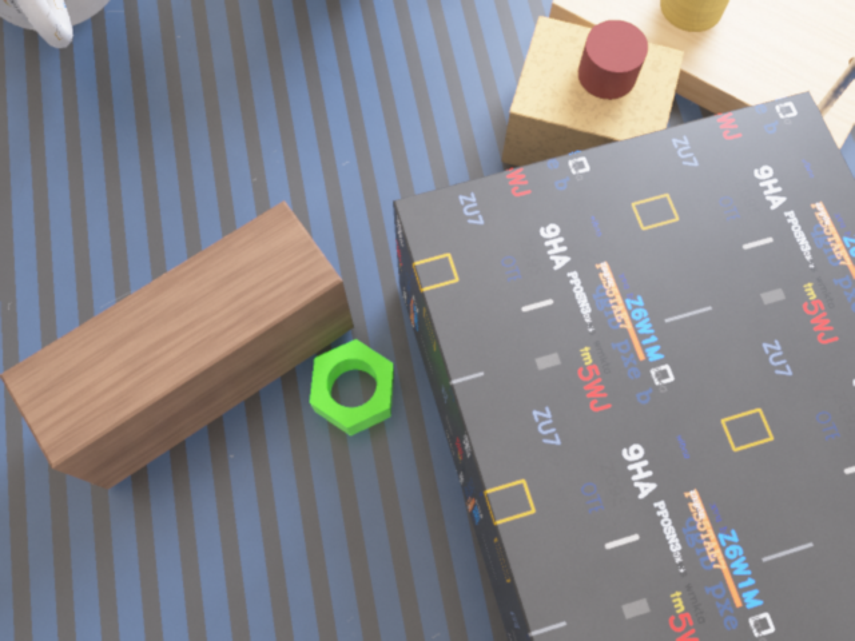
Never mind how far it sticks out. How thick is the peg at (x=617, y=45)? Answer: 2.5 centimeters
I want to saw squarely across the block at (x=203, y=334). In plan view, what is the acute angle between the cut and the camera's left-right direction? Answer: 54°
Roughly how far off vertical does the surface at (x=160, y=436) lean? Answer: 0°
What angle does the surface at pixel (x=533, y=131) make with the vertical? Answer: 0°
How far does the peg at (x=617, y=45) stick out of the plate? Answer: 2.0 centimeters
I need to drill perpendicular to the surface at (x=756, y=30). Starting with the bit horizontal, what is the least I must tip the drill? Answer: 90°
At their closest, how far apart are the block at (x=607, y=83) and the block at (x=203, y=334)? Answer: 10.1 centimeters
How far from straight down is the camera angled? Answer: 19°
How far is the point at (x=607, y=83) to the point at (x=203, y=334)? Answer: 19.0 centimeters
